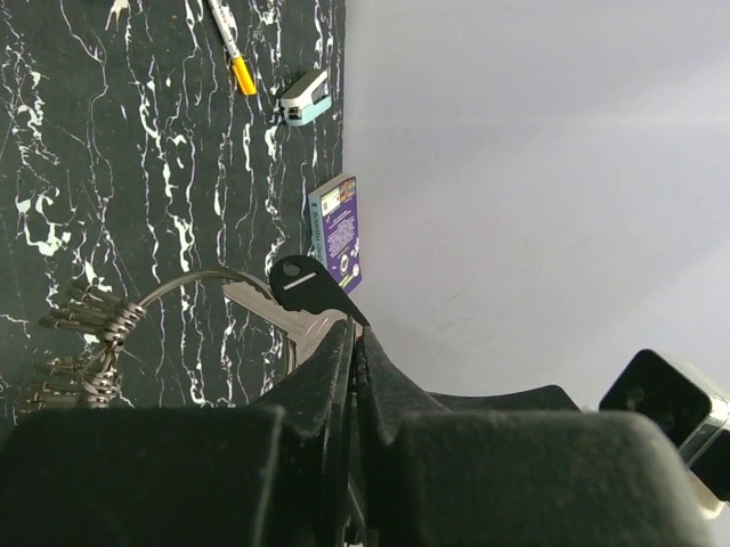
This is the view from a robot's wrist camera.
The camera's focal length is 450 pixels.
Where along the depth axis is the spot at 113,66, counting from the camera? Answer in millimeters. 329
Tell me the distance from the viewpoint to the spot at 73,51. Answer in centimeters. 30.0
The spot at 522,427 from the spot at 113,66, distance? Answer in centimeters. 39.2
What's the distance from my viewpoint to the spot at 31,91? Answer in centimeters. 27.6
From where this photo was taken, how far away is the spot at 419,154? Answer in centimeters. 75.3
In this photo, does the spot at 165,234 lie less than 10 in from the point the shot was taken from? no
